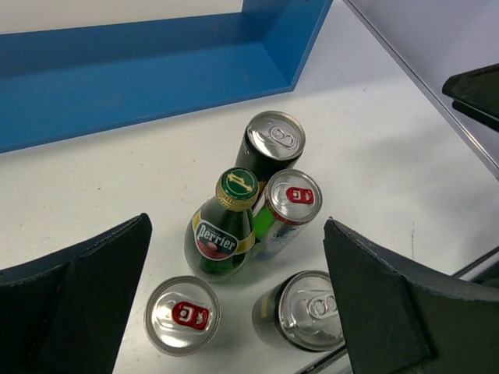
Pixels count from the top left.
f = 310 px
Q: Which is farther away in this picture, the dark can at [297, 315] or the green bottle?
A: the green bottle
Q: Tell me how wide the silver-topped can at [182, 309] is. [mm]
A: 50 millimetres
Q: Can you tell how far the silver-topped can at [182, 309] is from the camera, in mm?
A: 206 millimetres
